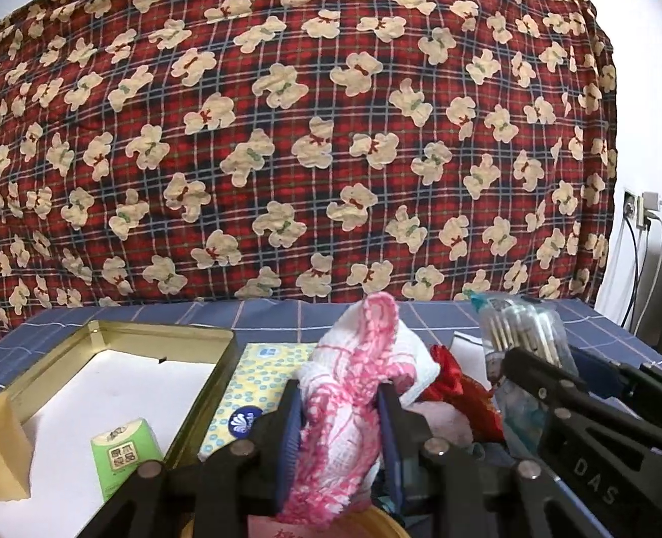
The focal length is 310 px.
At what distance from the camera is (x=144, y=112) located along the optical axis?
0.360 meters

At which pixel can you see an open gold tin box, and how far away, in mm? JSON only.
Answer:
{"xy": [94, 348], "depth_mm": 276}

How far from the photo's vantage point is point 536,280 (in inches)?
20.93

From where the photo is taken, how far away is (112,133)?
36.0 centimetres

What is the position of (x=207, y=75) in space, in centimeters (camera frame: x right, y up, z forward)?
(-17.7, 28.5, 36.0)

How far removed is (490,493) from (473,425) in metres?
0.144

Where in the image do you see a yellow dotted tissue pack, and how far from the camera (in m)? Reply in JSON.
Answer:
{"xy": [252, 394], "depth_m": 0.182}

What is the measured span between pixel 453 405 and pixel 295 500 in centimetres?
13.1

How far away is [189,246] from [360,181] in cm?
27.1

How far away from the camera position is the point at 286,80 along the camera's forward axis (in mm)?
380

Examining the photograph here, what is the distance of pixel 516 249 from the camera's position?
1.682 feet

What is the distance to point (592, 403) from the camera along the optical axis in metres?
0.076

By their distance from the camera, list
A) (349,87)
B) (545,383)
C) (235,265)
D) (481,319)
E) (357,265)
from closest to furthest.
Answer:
(545,383), (481,319), (349,87), (235,265), (357,265)

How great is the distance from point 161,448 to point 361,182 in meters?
0.411

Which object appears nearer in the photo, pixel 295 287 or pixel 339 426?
pixel 339 426

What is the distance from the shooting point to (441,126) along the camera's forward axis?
0.436 m

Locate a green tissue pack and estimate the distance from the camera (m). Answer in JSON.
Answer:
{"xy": [125, 455], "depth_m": 0.135}

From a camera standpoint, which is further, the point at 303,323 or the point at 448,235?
the point at 448,235

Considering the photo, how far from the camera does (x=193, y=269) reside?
44.8 centimetres

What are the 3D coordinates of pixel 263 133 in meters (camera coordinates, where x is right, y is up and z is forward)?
(-0.093, 0.191, 0.399)
